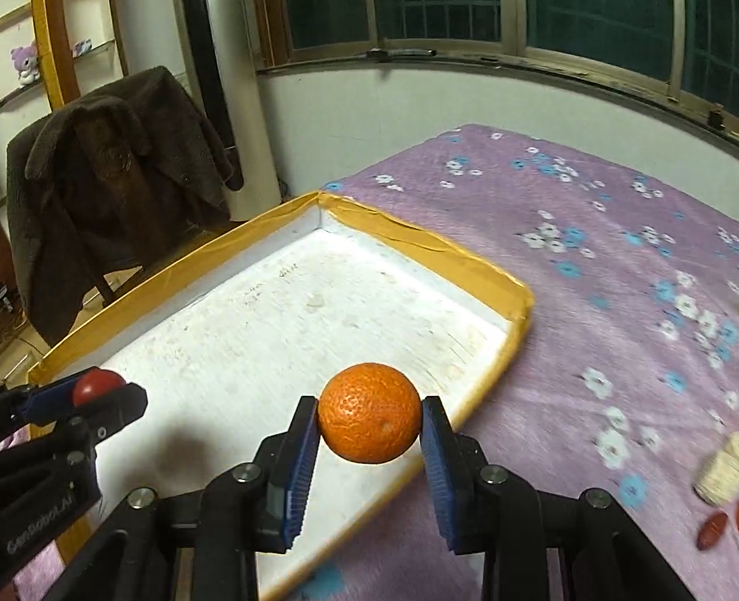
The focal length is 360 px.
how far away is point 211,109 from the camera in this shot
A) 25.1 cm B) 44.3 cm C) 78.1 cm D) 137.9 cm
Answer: D) 137.9 cm
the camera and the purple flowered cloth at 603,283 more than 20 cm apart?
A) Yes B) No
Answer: A) Yes
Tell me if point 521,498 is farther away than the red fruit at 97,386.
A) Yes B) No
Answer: B) No
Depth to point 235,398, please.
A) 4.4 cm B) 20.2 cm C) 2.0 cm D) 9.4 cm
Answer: B) 20.2 cm
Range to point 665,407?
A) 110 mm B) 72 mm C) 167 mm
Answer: C) 167 mm
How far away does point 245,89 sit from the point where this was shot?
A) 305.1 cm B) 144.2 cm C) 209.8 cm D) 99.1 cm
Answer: B) 144.2 cm
